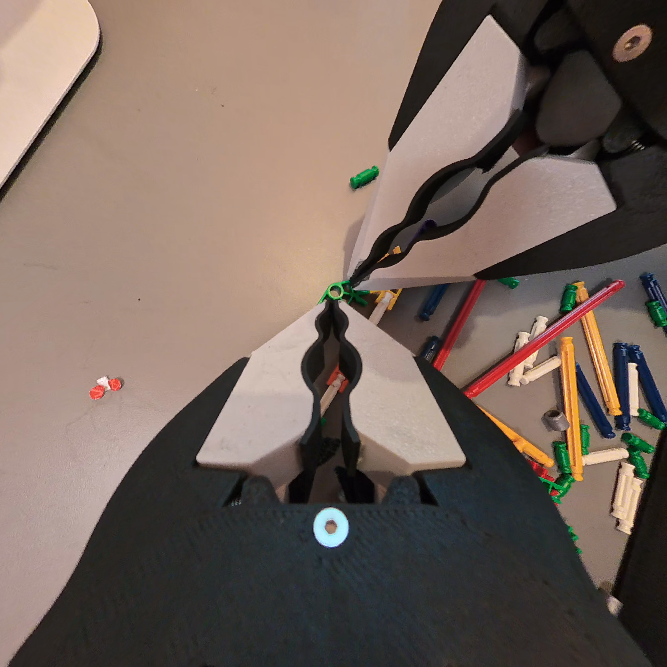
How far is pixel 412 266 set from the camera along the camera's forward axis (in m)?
0.118

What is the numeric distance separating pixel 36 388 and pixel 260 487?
0.149 meters

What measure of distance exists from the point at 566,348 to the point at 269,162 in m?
0.207

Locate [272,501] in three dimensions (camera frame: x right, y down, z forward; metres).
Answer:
(-0.012, 0.034, 0.056)

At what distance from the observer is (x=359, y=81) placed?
0.174m

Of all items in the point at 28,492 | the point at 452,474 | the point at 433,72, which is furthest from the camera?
the point at 28,492

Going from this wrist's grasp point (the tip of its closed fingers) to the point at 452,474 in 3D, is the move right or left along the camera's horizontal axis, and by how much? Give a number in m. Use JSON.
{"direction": "right", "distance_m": 0.026}

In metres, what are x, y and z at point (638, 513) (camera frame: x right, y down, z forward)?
(0.191, 0.113, 0.176)

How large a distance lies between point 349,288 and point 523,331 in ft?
0.375

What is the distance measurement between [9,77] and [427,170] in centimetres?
21.2

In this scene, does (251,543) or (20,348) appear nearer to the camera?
(251,543)

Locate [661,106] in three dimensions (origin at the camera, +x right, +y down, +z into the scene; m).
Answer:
(0.073, -0.050, 0.062)

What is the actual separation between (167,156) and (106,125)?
1.34 inches

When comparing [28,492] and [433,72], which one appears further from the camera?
[28,492]

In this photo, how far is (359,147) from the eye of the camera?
170 millimetres

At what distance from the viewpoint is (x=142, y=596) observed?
42mm

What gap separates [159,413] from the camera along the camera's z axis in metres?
0.142

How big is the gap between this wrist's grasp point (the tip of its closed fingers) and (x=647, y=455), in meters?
0.226

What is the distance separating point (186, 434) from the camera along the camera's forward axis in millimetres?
70

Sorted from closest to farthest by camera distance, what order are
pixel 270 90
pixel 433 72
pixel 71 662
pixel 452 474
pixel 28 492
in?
pixel 71 662 < pixel 452 474 < pixel 433 72 < pixel 28 492 < pixel 270 90

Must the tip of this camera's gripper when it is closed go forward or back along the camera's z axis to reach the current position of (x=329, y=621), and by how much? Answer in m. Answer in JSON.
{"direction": "back", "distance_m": 0.112}

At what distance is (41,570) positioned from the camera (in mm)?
129

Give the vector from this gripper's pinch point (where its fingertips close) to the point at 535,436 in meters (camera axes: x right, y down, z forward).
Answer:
(0.123, 0.079, 0.020)

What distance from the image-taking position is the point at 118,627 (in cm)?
3.9

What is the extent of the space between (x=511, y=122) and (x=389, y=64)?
0.147m

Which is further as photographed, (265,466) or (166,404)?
(166,404)

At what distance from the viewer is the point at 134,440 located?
13.9 cm
